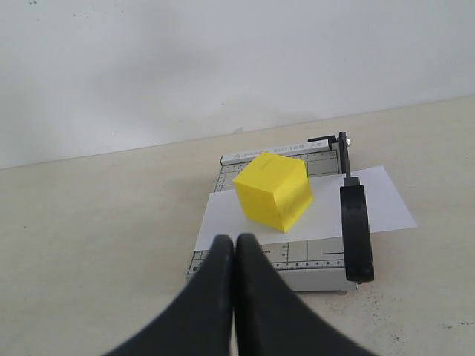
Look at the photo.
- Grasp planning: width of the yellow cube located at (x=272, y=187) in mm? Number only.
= 84
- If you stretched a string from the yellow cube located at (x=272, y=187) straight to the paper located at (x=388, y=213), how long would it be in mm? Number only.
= 153
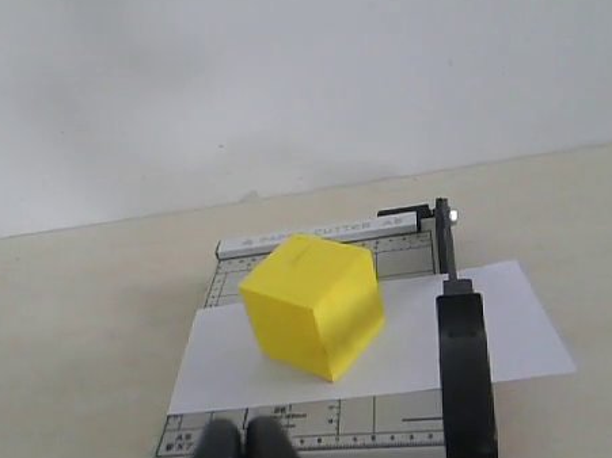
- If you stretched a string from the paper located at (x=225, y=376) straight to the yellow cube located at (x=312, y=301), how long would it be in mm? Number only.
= 98
